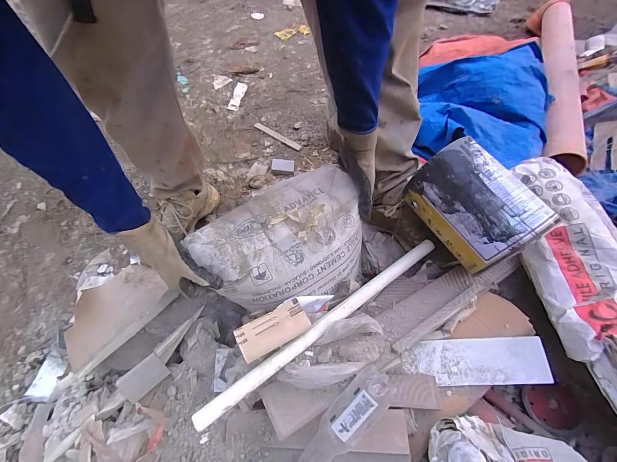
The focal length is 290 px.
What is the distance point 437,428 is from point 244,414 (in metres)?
0.307

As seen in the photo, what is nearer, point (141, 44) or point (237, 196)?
point (141, 44)

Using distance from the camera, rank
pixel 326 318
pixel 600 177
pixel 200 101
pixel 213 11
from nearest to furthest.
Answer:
pixel 326 318
pixel 600 177
pixel 200 101
pixel 213 11

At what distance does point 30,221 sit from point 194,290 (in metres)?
0.726

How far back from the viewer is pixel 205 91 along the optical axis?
1196mm

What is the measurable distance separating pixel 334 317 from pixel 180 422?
34.6 cm

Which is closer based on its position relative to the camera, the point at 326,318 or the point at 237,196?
the point at 326,318

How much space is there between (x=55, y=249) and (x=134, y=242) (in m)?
0.605

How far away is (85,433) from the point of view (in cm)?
47.0

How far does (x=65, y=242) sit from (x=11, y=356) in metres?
0.303

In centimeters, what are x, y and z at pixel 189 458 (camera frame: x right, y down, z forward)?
(-20.4, 39.1, 49.0)

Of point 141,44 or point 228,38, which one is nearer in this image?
point 141,44

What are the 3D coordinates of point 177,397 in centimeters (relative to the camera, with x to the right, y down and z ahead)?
(-25.1, 32.1, 54.9)

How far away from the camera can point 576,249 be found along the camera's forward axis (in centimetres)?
51.2

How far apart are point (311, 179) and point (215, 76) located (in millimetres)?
979

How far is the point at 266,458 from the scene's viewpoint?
0.459 meters

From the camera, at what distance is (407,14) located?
0.392m

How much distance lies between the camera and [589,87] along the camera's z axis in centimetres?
102.9

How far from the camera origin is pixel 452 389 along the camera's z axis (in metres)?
0.480

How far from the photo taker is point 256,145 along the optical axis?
3.440ft

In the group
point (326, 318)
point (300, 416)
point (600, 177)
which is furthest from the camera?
point (600, 177)

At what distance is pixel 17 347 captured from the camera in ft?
2.153

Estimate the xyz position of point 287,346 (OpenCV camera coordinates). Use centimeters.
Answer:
(-3.5, 19.0, 47.0)
